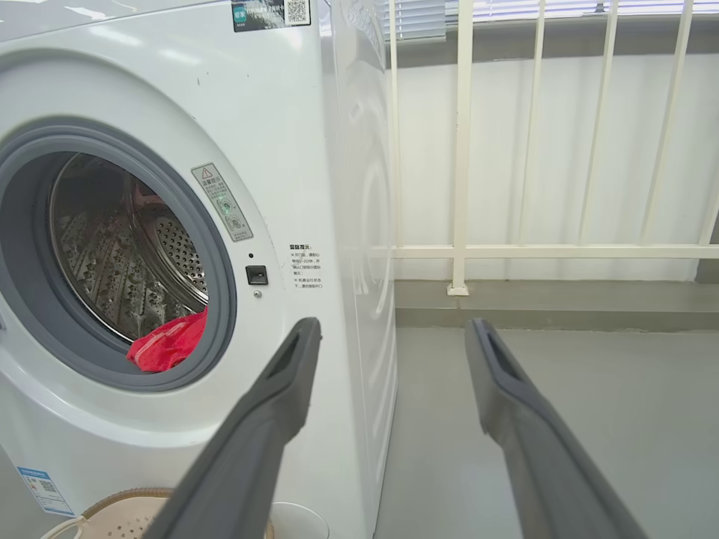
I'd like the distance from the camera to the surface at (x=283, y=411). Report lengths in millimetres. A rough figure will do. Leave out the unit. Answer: 79
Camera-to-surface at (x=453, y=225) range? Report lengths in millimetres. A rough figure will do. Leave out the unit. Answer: 1292
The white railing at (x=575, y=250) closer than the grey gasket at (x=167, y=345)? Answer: no
